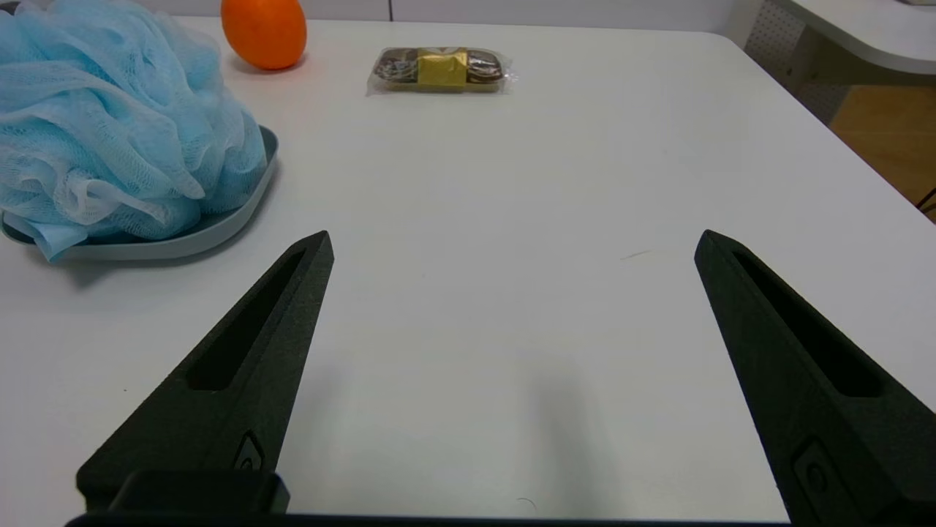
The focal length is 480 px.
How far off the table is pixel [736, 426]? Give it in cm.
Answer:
~0.0 centimeters
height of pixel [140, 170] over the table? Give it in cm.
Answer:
~6.1 centimeters
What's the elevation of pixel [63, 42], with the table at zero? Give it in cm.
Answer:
~10.7 centimeters
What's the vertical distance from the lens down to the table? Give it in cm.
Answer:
~18.6 centimeters
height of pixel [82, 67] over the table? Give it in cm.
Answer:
~9.6 centimeters
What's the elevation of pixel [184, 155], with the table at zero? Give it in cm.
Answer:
~5.9 centimeters
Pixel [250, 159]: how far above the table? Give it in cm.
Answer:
~3.4 centimeters
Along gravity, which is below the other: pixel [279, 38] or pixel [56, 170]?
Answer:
pixel [279, 38]
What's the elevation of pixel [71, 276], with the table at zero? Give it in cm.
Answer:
~0.0 centimeters
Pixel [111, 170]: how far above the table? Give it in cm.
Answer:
~6.2 centimeters
